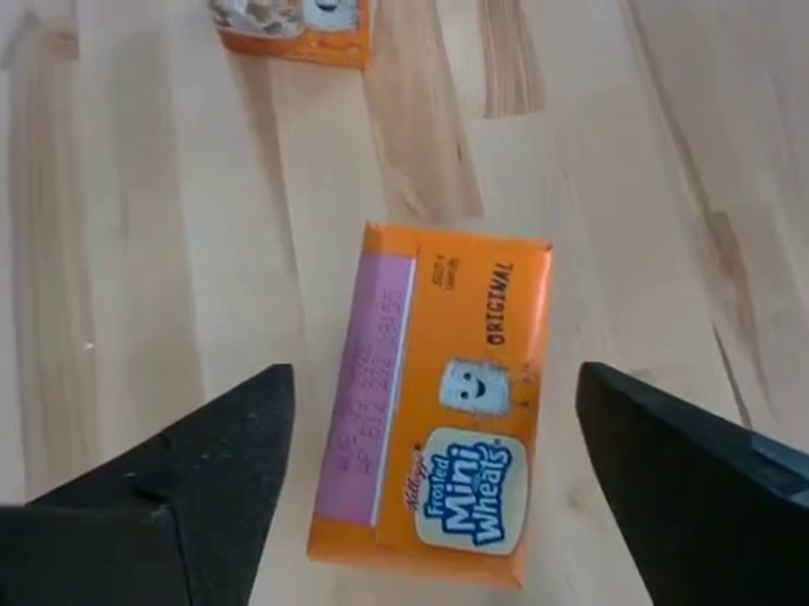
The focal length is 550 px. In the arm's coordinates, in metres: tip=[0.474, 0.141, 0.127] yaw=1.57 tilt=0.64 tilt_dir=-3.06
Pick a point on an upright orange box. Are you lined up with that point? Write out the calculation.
Upright orange box: pixel (435, 413)
Going straight down, the gripper lands at: (452, 395)
Error right in the picture ~ -0.004 m
Error up in the picture ~ -0.003 m
Picture right, in the arm's axes = (cos(yaw), sin(yaw)) = (cos(1.57), sin(1.57)) = (0.001, 1.000)
Picture up, in the arm's axes = (-sin(yaw), cos(yaw)) = (-1.000, 0.001)
Move = error right * picture right + error up * picture up = -0.004 * (0.001, 1.000) + (-0.003) * (-1.000, 0.001) = (0.003, -0.004) m
Goal = tip + move = (0.474, 0.141) + (0.003, -0.004) = (0.477, 0.137) m
Distance to move = sqrt(0.003**2 + (-0.004)**2) = 0.005 m
Lined up (within 0.02 m)? 0.005 < 0.02, so yes
